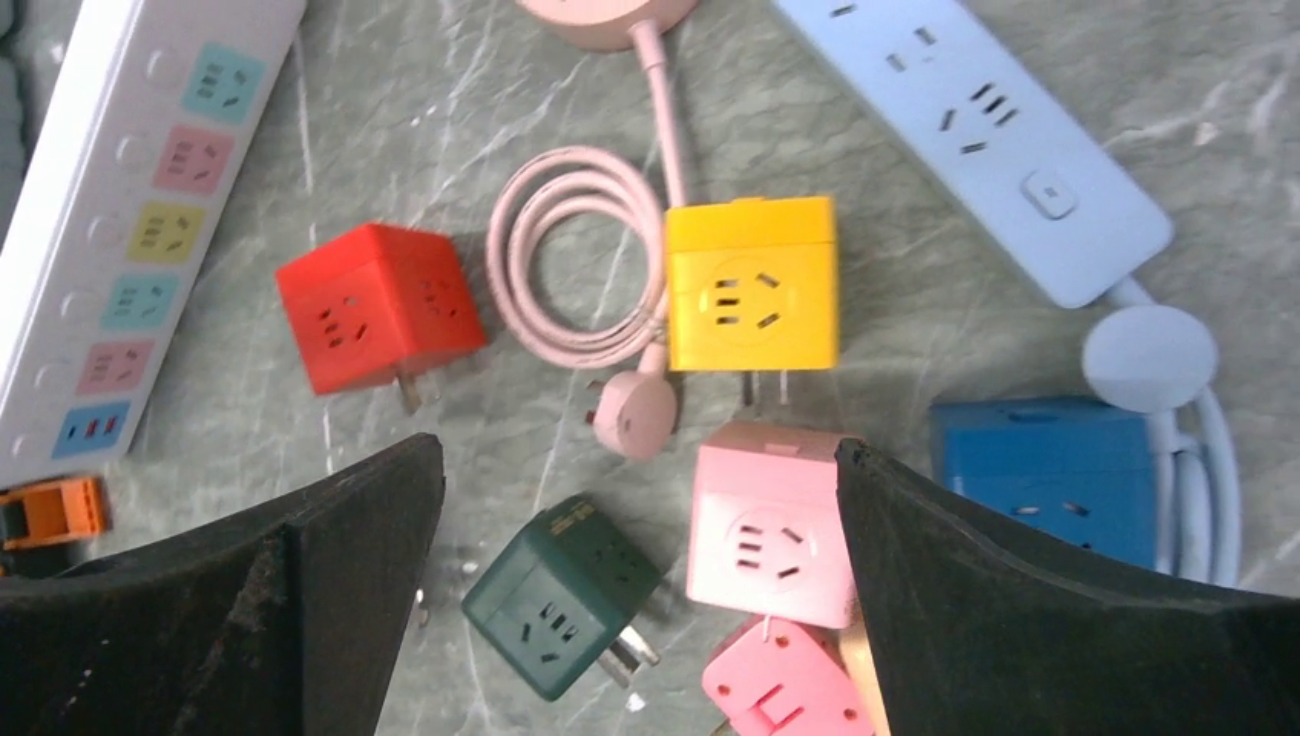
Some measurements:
- Which side border of the image, left or right, has more space between it and the red cube adapter at pixel x=380, y=313?
= right
- If this photo were rotated 180 degrees, which side would the red cube adapter at pixel x=380, y=313 be on, left or right?
= right
